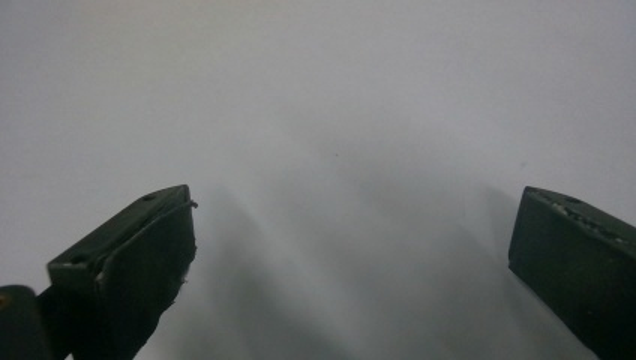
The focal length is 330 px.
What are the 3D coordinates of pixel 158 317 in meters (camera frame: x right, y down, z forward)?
(-0.035, 0.030, 0.071)

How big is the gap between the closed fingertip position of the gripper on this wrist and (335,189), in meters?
0.009

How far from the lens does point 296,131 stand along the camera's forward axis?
5.28 inches

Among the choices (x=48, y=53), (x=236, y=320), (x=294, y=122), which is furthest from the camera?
(x=48, y=53)

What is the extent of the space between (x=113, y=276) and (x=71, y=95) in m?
0.145

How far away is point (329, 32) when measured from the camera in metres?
0.163

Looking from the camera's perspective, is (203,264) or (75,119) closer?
(203,264)

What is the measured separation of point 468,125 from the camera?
12.7cm

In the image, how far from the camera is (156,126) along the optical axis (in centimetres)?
14.4

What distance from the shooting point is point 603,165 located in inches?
4.46

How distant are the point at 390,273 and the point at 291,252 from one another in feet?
0.108

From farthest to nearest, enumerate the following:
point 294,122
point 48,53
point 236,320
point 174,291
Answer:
point 48,53 → point 294,122 → point 236,320 → point 174,291

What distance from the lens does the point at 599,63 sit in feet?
0.445

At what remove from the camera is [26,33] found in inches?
7.52

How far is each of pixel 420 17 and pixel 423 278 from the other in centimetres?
12.8

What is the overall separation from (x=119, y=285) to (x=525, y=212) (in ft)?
0.302

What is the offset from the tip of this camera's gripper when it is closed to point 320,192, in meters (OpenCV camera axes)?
(-0.008, -0.004, 0.007)

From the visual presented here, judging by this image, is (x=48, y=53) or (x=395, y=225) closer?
(x=395, y=225)

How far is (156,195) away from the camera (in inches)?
3.24

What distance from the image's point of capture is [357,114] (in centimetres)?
13.5

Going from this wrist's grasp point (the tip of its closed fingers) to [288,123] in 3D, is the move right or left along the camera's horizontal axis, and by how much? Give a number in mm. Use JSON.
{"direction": "left", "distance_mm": 21}

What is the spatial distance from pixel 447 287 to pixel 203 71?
0.465ft

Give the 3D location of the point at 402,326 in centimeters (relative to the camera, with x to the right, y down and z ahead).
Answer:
(2.5, 4.3, 9.5)

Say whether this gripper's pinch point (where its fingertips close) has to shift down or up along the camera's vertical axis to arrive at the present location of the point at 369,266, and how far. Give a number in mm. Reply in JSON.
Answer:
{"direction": "down", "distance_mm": 19}

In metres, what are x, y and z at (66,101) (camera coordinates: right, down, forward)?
(-0.123, -0.039, 0.159)

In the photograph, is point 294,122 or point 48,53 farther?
point 48,53

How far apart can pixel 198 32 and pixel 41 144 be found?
9.3 cm
